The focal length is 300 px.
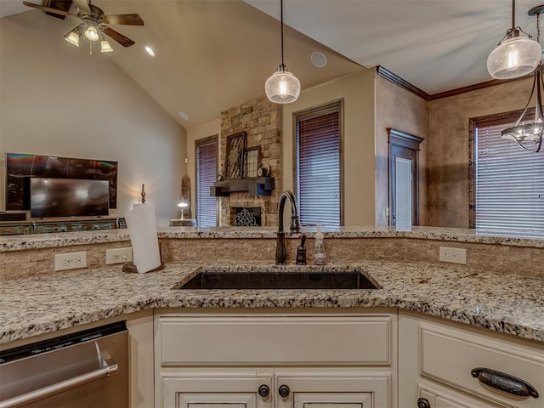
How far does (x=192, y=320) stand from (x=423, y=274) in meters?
0.98

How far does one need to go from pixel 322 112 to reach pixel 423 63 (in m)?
1.29

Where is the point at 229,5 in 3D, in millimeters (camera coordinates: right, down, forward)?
(-484, -2281, 3490)

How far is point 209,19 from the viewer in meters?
3.83

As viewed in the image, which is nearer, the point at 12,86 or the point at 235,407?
the point at 235,407

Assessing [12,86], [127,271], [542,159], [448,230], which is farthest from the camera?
[12,86]

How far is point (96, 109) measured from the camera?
5.91 m

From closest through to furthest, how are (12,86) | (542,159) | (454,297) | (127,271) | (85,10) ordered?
1. (454,297)
2. (127,271)
3. (85,10)
4. (542,159)
5. (12,86)

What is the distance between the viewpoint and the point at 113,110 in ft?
20.1

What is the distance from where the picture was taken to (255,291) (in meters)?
1.10

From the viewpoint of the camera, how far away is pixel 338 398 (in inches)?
40.6

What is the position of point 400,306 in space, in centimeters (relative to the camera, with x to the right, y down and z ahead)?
(43, 34, 100)

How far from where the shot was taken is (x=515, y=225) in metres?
3.73

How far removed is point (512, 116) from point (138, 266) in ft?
14.9

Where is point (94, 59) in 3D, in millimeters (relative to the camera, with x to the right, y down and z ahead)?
(-3428, -2787, 5875)

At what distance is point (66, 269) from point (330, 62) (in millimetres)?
3457

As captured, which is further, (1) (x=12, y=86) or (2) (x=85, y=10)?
(1) (x=12, y=86)

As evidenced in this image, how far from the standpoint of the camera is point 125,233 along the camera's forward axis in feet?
5.30

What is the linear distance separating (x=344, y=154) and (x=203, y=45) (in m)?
2.52

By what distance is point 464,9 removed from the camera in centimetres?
252

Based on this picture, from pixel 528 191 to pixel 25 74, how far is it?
7.64m

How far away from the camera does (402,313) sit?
102cm
